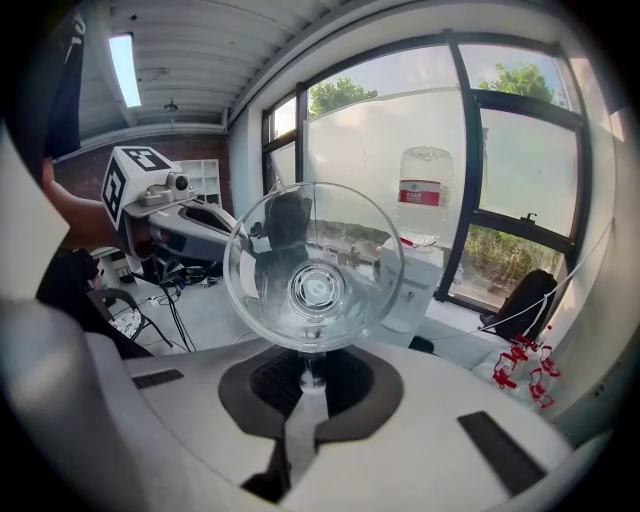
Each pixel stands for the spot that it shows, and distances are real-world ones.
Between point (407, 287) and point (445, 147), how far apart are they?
111.8 centimetres

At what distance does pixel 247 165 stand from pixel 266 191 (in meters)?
0.541

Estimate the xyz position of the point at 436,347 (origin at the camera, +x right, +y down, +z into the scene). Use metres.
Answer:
(0.840, 0.680, 0.828)

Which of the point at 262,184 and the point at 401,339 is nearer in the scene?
the point at 401,339

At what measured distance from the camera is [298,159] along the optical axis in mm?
1682

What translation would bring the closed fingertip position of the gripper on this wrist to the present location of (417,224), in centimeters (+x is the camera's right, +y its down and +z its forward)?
(44.4, -18.4, 49.9)

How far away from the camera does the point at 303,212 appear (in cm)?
8.9

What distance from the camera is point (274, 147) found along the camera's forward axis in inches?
79.74

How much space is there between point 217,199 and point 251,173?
1111 millimetres

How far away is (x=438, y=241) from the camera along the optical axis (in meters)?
0.985

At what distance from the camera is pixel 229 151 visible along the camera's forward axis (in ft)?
8.386

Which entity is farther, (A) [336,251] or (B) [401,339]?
(B) [401,339]

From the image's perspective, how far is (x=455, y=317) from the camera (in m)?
0.807

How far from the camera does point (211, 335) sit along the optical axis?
109.0 centimetres

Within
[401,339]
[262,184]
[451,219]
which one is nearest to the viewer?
[401,339]

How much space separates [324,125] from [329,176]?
62.4 centimetres

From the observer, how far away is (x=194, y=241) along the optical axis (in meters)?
0.118

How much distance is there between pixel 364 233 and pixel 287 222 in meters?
0.046

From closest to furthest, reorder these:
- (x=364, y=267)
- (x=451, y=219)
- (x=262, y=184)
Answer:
(x=364, y=267) → (x=451, y=219) → (x=262, y=184)

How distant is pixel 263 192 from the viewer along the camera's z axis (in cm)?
243.2

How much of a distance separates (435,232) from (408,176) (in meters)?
0.280

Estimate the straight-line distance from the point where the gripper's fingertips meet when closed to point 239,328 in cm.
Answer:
148.1

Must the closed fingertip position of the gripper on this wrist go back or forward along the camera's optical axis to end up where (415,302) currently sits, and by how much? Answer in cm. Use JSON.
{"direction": "forward", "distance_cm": 54.3}

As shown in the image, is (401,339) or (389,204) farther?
(389,204)

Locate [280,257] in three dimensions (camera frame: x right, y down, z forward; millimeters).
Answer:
(-24, 2, 90)

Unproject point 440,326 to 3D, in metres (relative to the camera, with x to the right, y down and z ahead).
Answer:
(0.808, 0.491, 0.800)

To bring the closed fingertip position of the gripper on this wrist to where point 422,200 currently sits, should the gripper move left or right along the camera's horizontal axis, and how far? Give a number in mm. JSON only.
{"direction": "right", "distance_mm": 441}
